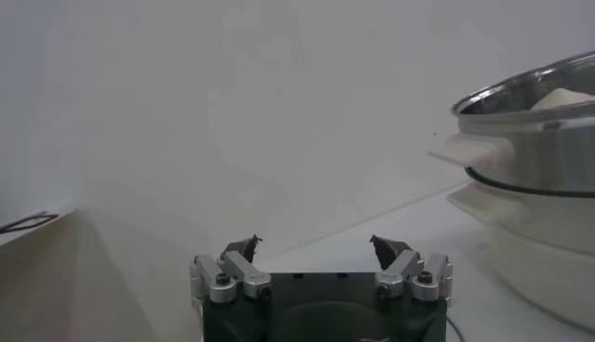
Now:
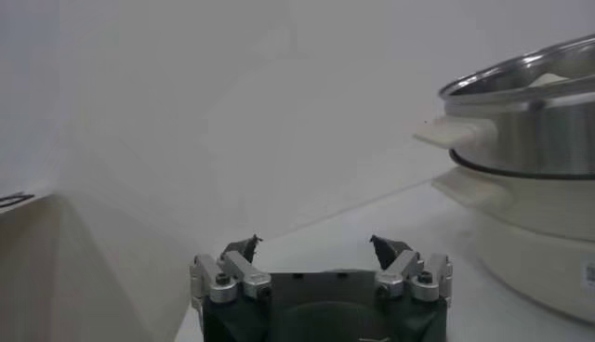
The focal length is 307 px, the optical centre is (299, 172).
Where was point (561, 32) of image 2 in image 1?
[569, 42]
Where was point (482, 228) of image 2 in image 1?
[499, 241]
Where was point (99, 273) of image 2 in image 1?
[118, 288]
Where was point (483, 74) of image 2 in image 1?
[496, 89]
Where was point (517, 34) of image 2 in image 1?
[524, 45]
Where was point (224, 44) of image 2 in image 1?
[237, 63]
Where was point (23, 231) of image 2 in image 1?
[46, 249]
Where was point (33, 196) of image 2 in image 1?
[56, 216]
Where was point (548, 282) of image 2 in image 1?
[570, 296]
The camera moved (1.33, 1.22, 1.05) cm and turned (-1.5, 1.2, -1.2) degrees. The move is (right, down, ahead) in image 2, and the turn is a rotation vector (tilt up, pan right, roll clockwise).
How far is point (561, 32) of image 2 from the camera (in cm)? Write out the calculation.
In image 1: (569, 42)
Lens distortion: small
With the camera's turn undone = (569, 42) rotated by (1.5, -1.2, 1.2) degrees = (563, 40)
Disparity in y = 40 − 32 = 8 px, too small to triangulate
Depth ≈ 61.9 cm
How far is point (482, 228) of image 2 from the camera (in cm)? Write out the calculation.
In image 1: (499, 241)
Lens distortion: small
With the camera's turn undone = (499, 241) rotated by (1.5, -1.2, 1.2) degrees = (488, 236)
Disparity in y = 236 − 228 = 8 px, too small to triangulate
Depth ≈ 34.2 cm
